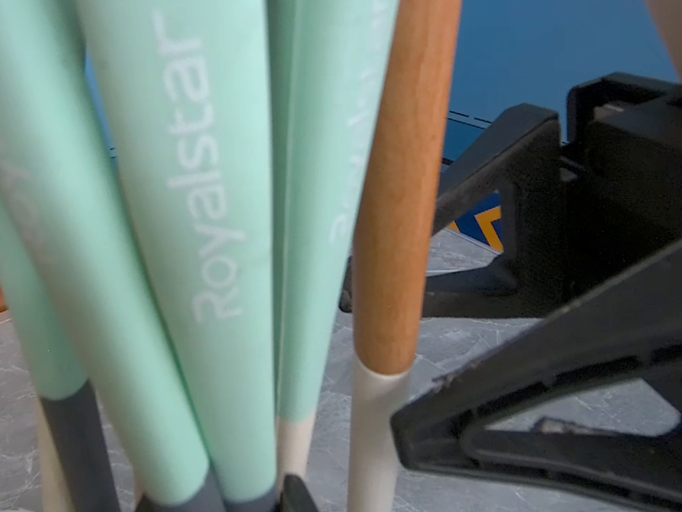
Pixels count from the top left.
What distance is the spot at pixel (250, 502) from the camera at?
Somewhere near 0.078 metres.
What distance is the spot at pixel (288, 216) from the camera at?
Somewhere near 0.065 metres.
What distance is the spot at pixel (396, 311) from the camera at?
Somewhere near 0.107 metres.
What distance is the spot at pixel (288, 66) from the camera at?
Somewhere near 0.057 metres.
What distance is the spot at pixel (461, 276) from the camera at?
Somewhere near 0.164 metres.
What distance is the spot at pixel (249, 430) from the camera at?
Somewhere near 0.071 metres.
